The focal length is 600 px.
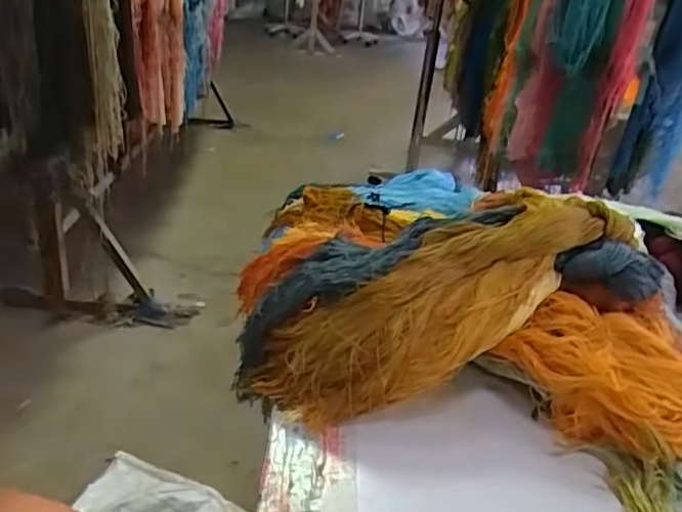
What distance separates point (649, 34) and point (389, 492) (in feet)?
4.46

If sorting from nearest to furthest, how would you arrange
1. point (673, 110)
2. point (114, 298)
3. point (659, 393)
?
point (659, 393), point (673, 110), point (114, 298)

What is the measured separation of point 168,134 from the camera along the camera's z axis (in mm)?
1988

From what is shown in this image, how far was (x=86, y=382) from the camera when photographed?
4.724ft

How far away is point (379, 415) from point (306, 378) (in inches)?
3.24

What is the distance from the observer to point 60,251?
160.1 centimetres

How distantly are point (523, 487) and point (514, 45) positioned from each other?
1.46 meters

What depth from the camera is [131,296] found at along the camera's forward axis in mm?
1663

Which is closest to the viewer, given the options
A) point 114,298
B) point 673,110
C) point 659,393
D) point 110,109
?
point 659,393

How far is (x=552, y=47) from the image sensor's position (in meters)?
1.50

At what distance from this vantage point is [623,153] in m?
1.61

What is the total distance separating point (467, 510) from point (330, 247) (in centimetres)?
30.1

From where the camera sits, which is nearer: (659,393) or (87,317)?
(659,393)

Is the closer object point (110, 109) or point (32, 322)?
point (110, 109)

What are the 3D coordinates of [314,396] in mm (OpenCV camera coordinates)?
(-25, 137, 586)

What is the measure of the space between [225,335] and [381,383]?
108.9 centimetres

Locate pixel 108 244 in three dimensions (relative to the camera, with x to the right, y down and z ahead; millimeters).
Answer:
(-628, -32, 1619)

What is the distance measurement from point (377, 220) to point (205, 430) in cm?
72.6

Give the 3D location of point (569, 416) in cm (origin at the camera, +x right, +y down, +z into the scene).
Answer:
(22.6, 15.9, 59.5)

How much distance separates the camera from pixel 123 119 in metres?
1.38

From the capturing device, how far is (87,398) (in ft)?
4.66

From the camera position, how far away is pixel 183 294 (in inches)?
68.62
